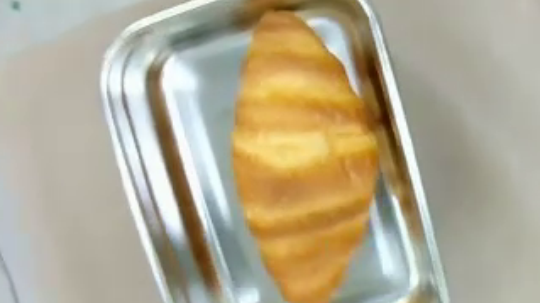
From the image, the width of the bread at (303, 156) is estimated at 2.7 inches.
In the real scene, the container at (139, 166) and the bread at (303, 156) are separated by 3.1 inches, point to point.
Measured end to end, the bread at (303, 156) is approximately 5.1 inches.
